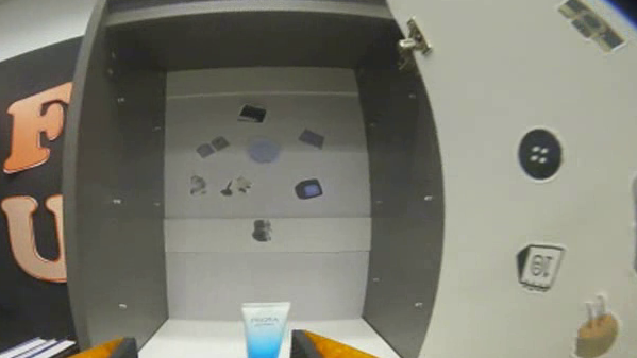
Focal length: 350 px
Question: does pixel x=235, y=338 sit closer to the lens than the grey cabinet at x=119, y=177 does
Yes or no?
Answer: No.

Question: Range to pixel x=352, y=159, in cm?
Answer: 73.0

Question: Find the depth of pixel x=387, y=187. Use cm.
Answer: 60.6

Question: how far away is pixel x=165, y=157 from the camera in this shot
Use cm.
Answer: 65.3

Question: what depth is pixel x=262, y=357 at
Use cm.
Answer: 40.2

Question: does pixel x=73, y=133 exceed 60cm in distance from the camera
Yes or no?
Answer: No.

